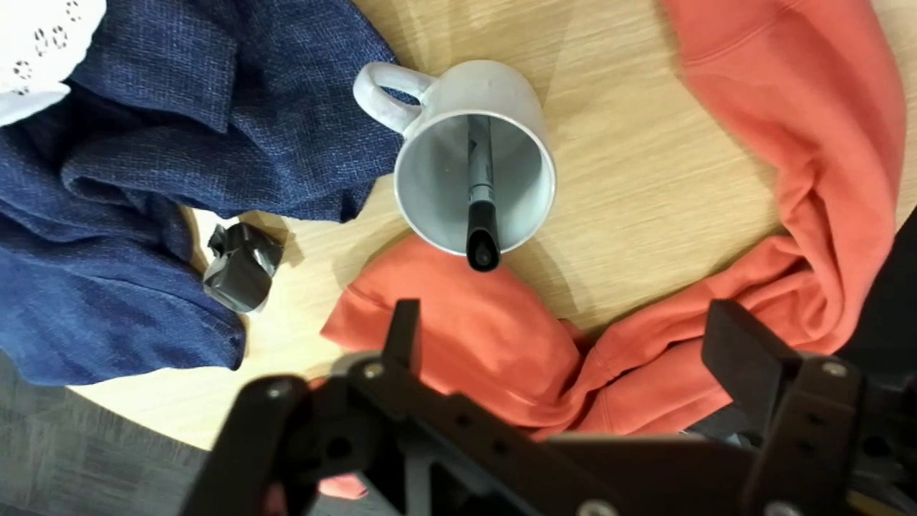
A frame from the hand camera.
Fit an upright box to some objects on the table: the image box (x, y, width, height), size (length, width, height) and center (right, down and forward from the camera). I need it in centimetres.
- black plastic object: [203, 223, 81, 89], [6.5, 3.9, 5.7], [-18.3, 0.5, 44.6] cm

